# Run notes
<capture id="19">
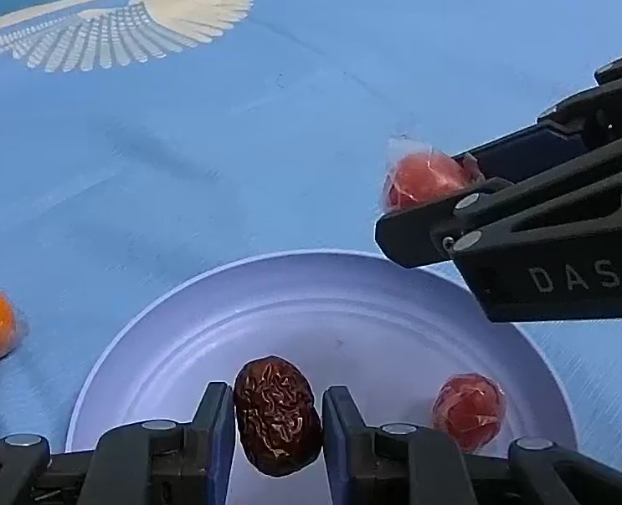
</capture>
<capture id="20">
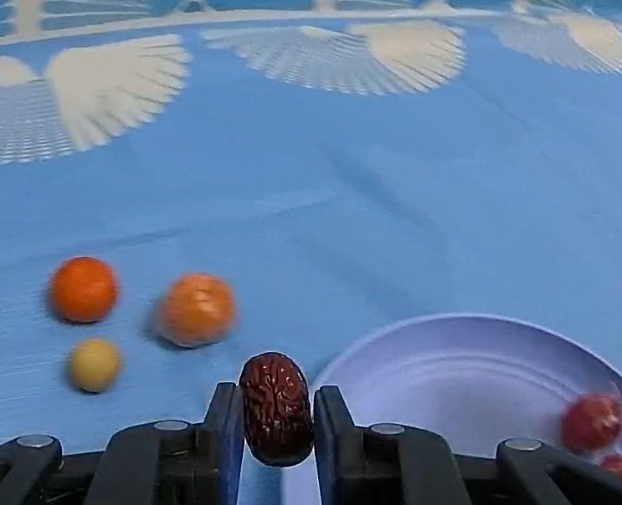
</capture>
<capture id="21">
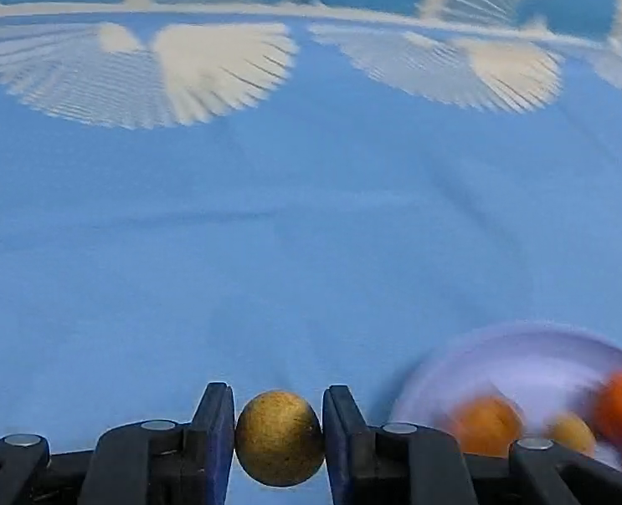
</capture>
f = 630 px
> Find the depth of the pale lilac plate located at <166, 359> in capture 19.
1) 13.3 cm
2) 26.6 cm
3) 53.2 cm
2) 26.6 cm
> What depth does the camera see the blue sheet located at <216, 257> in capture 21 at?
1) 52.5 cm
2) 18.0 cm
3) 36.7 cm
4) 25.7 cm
3) 36.7 cm
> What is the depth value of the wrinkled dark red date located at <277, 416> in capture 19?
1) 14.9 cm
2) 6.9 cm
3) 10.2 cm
1) 14.9 cm
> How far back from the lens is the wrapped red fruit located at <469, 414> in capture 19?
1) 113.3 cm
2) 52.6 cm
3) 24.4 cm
3) 24.4 cm
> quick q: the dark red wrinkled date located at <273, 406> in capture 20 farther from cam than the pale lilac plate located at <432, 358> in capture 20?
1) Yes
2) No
2) No
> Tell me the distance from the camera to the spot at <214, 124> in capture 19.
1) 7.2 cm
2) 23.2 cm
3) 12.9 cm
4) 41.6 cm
4) 41.6 cm
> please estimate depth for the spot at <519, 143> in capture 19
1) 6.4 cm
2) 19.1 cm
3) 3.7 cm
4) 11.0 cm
2) 19.1 cm
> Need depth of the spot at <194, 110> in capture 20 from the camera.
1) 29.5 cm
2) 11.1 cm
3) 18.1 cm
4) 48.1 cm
4) 48.1 cm
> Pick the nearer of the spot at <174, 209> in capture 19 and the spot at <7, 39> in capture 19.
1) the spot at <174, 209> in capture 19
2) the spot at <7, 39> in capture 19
1) the spot at <174, 209> in capture 19
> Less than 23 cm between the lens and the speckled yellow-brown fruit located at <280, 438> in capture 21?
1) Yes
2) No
1) Yes
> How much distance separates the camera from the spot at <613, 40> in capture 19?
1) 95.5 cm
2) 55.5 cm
2) 55.5 cm
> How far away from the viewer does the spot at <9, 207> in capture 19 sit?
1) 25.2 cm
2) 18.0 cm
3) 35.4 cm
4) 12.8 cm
3) 35.4 cm
